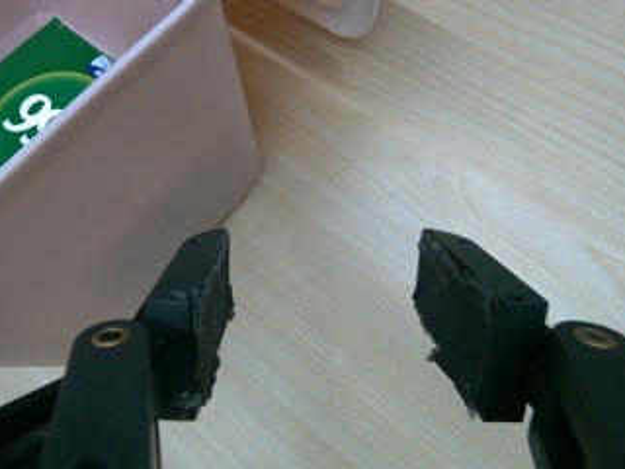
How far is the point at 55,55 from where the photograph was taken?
0.543 feet

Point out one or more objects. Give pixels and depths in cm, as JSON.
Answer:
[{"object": "pink wall", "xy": [88, 206], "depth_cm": 12.5}, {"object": "green packet", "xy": [0, 108], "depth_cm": 15.8}]

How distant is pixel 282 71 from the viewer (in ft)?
0.83

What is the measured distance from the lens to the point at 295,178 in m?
0.23

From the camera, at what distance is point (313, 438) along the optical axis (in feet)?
0.63

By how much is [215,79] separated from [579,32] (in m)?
0.23

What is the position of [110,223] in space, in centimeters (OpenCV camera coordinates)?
(-6.9, -0.4, 14.0)

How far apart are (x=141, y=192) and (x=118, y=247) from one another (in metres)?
0.02

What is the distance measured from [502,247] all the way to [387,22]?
0.15 m

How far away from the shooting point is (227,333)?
207mm

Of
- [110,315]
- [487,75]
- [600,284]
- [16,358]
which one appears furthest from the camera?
[487,75]

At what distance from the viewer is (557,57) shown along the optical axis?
0.25 m

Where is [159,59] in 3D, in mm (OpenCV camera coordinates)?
(-42, -47, 112)

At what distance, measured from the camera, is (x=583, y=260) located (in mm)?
213

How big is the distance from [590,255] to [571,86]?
0.10m

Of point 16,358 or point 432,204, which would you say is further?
point 432,204

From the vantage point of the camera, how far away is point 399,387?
0.648ft

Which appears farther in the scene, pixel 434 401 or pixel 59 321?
pixel 434 401
